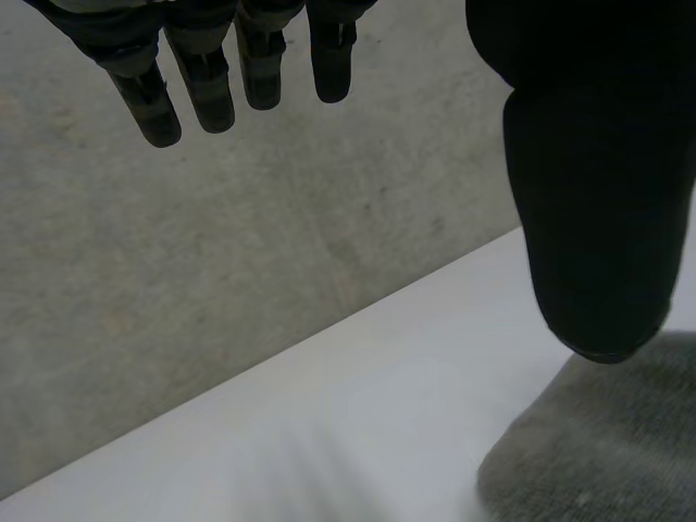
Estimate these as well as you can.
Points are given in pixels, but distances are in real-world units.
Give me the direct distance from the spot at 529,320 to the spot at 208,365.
About 44.4 centimeters.
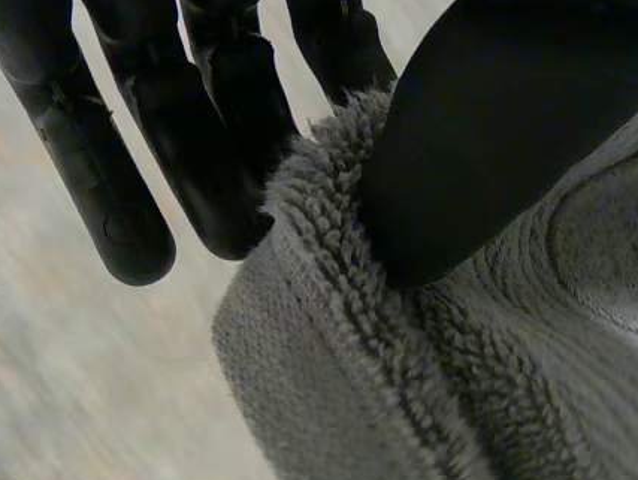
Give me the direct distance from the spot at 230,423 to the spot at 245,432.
About 2.0 centimeters.
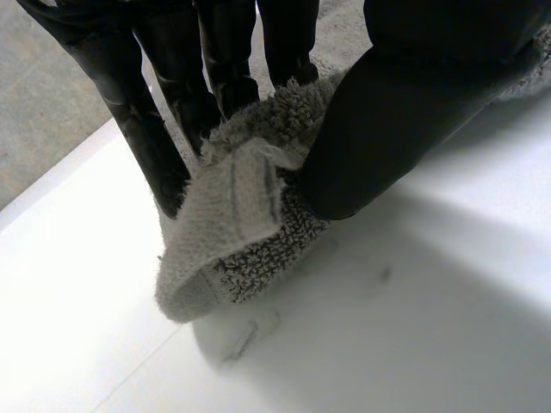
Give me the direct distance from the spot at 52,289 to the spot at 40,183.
About 37.5 centimeters.
